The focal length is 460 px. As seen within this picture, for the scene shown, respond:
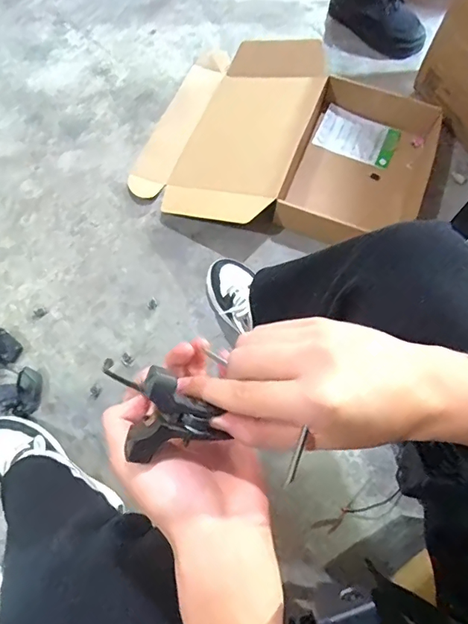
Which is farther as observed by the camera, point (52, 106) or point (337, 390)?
point (52, 106)

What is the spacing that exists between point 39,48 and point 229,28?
1.602 ft

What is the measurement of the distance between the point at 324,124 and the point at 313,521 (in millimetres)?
863

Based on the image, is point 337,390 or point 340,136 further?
point 340,136

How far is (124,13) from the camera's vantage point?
118.4cm

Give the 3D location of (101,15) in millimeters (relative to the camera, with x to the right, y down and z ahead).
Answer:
(-342, -768, 1177)

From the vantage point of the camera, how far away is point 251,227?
37.61 inches

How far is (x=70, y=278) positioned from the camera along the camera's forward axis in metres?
0.91

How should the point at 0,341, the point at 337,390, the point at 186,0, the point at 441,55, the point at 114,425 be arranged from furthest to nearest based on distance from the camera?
1. the point at 186,0
2. the point at 441,55
3. the point at 0,341
4. the point at 114,425
5. the point at 337,390

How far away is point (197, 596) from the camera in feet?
0.75

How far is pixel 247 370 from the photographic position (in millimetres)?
245

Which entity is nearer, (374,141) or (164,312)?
(164,312)

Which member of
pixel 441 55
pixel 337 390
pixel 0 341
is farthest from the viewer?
pixel 441 55

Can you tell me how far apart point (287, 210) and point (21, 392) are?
0.60 meters

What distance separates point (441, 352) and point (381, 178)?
2.772ft

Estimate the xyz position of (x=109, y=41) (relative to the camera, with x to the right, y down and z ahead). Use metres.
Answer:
(-0.314, -0.685, 1.151)

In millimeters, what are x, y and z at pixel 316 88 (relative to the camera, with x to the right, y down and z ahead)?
(180, -489, 998)

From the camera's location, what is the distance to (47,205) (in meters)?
0.97

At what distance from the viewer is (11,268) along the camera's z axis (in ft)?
3.00

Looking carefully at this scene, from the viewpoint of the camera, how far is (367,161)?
1.05m

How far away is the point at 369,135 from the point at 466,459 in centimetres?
95.8

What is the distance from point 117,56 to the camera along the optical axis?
1.14m

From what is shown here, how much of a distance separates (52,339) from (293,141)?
0.63 meters
